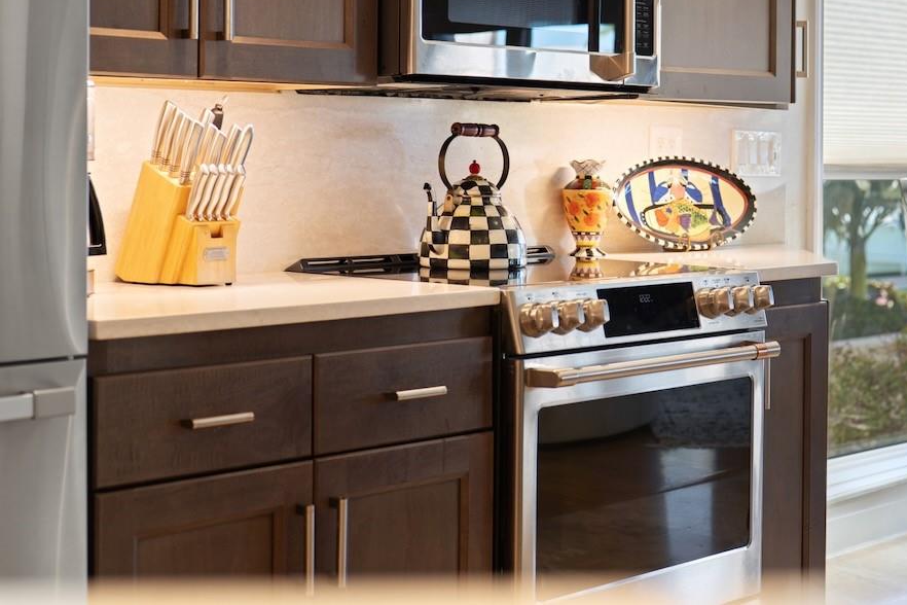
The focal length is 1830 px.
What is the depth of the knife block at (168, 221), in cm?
354.8
